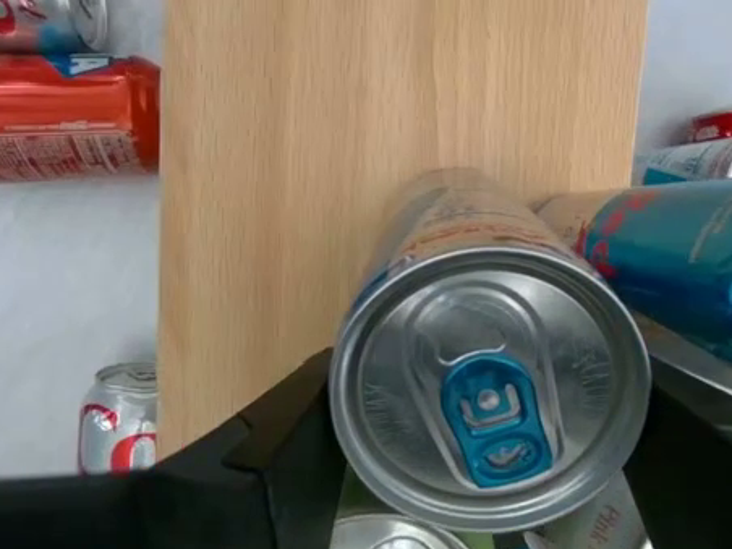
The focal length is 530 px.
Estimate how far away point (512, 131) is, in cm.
22.3
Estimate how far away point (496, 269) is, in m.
0.080
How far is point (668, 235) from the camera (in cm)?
12.3
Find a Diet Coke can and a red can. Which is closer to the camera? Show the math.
Diet Coke can: pixel (120, 405), depth: about 28.1 cm
Red can: pixel (23, 119), depth: about 25.2 cm
Comparison: 25.2 < 28.1
Answer: red can
